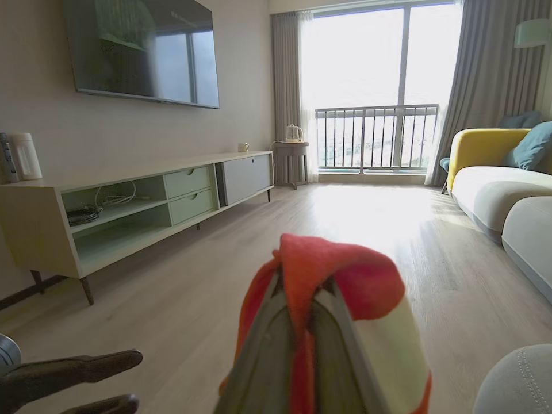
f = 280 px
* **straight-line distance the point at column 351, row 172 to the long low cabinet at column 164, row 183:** 2.6 m
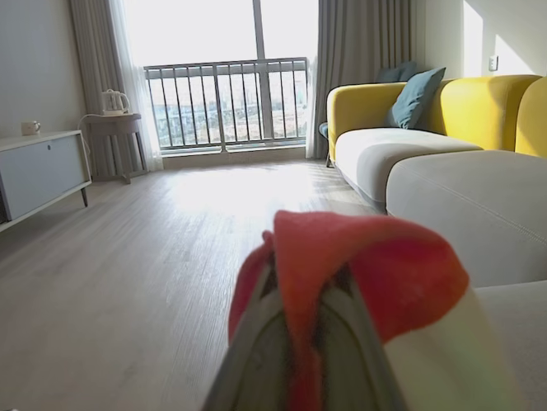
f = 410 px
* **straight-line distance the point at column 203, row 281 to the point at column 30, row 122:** 1.7 m
